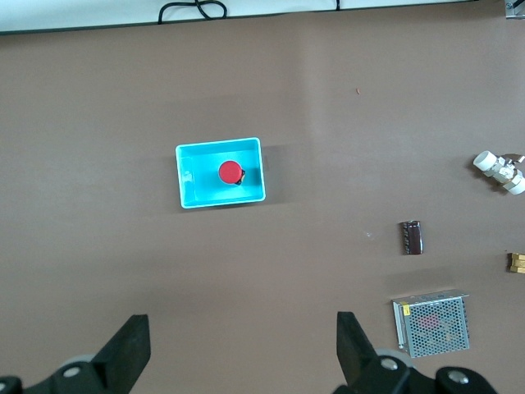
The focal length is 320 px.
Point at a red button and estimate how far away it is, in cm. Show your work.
Location: (230, 171)
Opposite edges: (228, 183), (235, 162)
Size in the image = √((235 − 228)² + (183 − 162)²) = 22 px
True size ≈ 3.7 cm
Distance = focal length × true size / size in the image = 320 × 3.7 / 22 = 53.8 cm
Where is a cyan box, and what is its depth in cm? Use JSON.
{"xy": [189, 176], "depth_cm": 59.5}
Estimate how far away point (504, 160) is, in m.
0.57
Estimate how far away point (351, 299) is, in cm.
61.1
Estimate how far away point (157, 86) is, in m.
0.61
